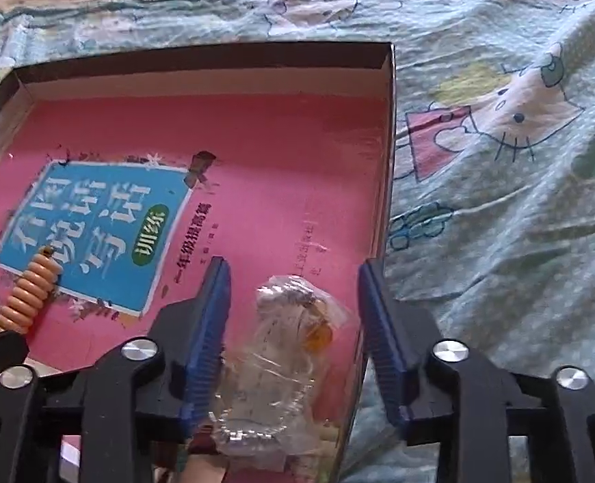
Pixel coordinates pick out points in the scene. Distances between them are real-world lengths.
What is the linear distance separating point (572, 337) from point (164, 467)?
151 millimetres

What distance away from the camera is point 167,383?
0.251 feet

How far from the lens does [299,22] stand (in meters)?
0.272

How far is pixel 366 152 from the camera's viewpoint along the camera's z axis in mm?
207

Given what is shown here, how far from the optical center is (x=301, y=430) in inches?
5.12

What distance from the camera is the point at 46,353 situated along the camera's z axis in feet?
0.584

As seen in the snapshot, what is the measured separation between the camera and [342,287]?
0.174 metres

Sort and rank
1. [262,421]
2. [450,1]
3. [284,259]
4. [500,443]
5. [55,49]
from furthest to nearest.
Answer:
[55,49], [450,1], [284,259], [262,421], [500,443]

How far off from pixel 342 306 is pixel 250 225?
0.060m

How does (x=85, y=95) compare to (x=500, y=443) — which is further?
(x=85, y=95)

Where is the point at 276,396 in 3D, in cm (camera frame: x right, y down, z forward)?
(-0.7, 5.2, 13.4)

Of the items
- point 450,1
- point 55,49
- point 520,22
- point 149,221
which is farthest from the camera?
point 55,49

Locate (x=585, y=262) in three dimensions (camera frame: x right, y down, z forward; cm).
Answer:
(12.2, 1.5, 14.9)

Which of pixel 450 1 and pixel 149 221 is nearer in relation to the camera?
pixel 149 221

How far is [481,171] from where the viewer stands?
0.177 meters

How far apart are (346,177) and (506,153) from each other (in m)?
0.080

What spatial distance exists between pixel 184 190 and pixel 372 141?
0.331 feet

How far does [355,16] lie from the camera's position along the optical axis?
0.858 ft

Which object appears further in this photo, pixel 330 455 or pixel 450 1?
pixel 450 1

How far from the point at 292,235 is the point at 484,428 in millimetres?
138

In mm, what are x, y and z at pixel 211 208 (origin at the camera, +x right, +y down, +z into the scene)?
(-42, -16, 204)

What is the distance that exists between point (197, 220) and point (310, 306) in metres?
0.083

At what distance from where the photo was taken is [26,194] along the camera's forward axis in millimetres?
235
